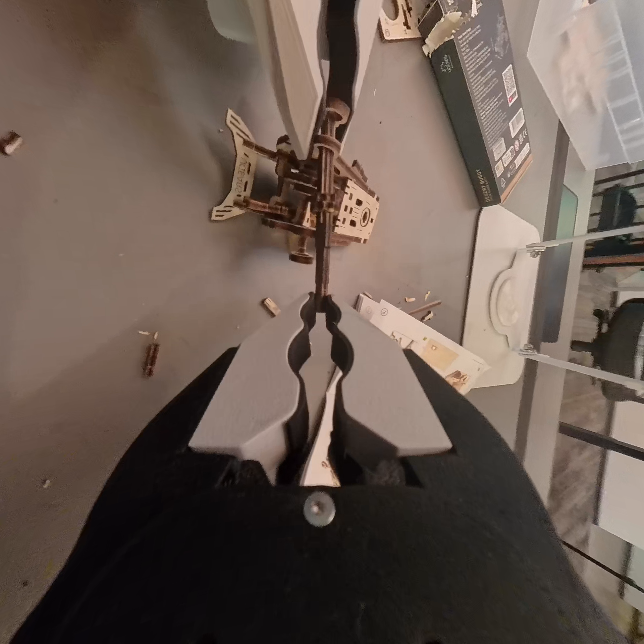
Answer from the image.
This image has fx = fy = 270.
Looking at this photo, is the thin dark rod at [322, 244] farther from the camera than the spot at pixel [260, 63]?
No
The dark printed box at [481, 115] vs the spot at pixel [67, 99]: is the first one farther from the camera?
Yes
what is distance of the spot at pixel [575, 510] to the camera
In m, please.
About 3.013 m
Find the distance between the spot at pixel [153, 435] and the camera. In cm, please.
About 6.6 cm
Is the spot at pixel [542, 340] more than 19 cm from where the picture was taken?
Yes
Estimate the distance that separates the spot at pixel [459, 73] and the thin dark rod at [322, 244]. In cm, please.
About 23.9 cm
